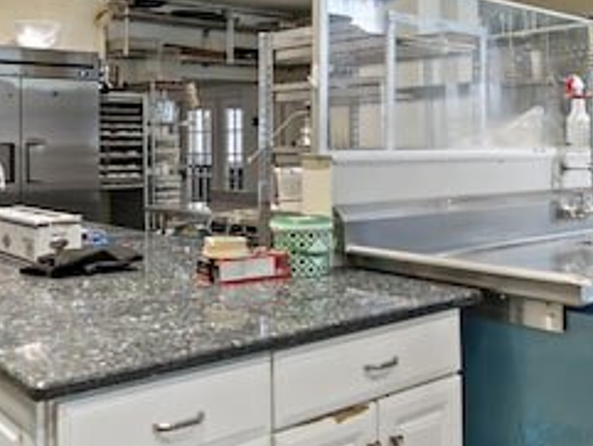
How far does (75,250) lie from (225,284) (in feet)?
1.87

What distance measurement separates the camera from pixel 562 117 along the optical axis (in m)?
3.13

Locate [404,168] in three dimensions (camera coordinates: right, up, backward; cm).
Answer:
(33, 18, -237)

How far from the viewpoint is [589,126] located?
3.09 metres

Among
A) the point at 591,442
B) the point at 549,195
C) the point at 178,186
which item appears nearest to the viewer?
the point at 591,442

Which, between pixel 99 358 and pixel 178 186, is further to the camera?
pixel 178 186

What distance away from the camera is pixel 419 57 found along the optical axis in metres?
2.52

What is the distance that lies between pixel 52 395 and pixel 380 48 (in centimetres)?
156

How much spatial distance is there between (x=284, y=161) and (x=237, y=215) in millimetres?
608

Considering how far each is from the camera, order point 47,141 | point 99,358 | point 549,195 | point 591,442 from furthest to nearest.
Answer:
point 47,141
point 549,195
point 591,442
point 99,358

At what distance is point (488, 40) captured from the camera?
8.99 feet

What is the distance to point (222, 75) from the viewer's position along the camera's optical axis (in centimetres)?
717

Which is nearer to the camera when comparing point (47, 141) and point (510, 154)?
point (510, 154)

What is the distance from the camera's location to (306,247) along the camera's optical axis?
6.85ft

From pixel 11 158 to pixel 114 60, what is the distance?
1.58m

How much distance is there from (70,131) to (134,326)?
14.8ft

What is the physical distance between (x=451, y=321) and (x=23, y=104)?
448 cm

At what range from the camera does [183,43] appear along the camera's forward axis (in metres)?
7.03

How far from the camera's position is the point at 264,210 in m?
2.41

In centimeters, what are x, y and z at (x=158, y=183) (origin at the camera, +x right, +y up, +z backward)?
(-124, 37, -650)

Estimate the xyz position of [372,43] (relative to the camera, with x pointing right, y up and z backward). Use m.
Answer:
(0.23, 0.57, -2.32)

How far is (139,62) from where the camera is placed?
6.70m

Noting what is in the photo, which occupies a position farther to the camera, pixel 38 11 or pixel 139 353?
pixel 38 11
